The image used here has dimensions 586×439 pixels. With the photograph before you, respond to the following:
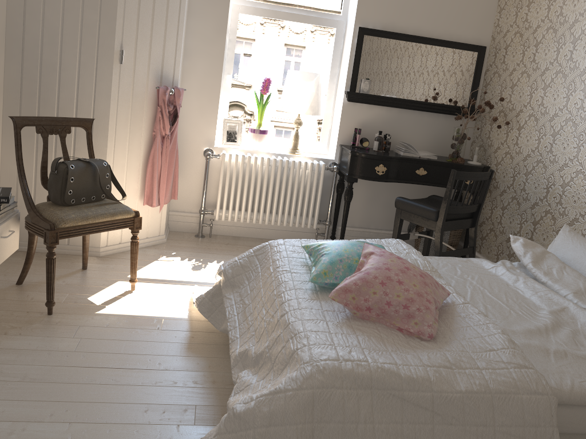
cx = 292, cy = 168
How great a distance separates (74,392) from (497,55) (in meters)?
3.58

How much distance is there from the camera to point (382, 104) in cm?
396

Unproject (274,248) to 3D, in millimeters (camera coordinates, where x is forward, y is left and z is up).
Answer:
(2312, 83, -365)

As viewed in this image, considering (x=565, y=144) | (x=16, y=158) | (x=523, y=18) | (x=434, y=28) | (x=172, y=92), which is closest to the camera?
(x=16, y=158)

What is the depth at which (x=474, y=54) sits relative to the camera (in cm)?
402

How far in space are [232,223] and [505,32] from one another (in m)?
2.56

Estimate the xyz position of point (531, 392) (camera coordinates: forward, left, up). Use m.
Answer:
(1.37, -0.65, -0.61)

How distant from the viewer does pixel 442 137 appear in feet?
13.5

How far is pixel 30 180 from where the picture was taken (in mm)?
3091

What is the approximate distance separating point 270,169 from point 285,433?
8.89 ft

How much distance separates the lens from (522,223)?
3.39 m

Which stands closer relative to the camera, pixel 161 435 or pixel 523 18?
pixel 161 435

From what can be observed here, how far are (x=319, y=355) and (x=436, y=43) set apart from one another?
3.15 m

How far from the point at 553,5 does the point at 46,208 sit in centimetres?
328

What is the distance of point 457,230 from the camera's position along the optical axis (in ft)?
13.3

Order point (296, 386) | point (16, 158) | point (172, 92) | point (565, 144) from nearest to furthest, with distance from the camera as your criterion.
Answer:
1. point (296, 386)
2. point (16, 158)
3. point (565, 144)
4. point (172, 92)

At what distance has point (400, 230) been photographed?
343 centimetres

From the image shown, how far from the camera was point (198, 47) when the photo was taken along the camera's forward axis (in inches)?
146

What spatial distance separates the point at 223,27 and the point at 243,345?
253 centimetres

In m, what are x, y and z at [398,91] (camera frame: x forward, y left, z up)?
(3.98, -0.83, 0.61)

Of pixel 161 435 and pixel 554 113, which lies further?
pixel 554 113

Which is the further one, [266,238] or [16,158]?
[266,238]

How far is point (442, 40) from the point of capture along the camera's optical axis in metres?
3.94
